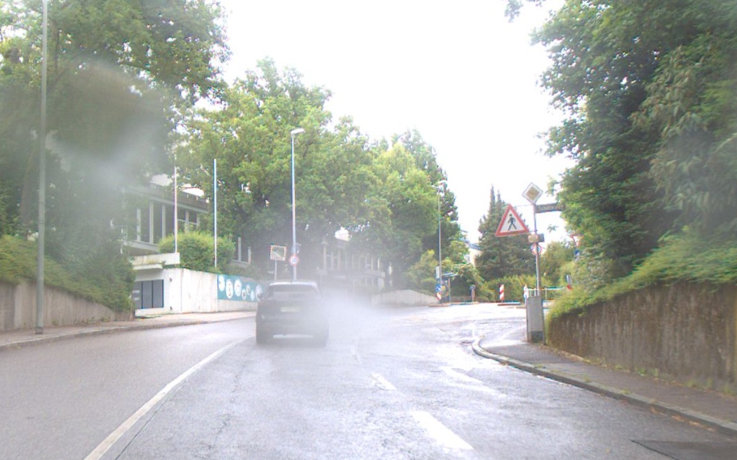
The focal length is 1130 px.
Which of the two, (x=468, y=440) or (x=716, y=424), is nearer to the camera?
(x=468, y=440)

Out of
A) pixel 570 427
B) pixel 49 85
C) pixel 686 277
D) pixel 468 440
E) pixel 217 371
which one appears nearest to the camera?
pixel 468 440

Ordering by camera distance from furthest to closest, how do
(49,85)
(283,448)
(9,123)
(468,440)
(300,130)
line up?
(300,130) > (9,123) > (49,85) > (468,440) > (283,448)

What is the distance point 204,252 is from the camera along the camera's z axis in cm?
6506

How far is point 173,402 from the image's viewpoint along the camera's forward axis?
573 inches

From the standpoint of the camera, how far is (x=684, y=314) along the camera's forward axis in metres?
17.6

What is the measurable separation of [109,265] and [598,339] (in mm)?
28829

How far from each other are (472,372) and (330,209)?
2242 inches

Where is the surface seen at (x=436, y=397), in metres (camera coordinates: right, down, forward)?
(0.92, 2.17, 15.40)

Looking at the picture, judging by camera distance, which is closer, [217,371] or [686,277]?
[686,277]

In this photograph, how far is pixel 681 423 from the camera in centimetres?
1330

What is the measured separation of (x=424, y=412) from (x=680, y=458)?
3786mm

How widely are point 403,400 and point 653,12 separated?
27.9 ft

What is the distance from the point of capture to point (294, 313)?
28.2 metres

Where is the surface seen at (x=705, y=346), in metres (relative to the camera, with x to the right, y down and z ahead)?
(4.84, 1.62, 16.70)

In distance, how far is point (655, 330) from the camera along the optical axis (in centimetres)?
1881

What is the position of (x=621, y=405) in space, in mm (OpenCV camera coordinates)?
(3335, 2216, 15169)

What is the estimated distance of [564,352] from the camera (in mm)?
24453

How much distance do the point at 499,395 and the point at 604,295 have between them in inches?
239

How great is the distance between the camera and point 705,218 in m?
16.4

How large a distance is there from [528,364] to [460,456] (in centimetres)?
1181

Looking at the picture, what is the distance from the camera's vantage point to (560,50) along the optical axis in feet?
71.5
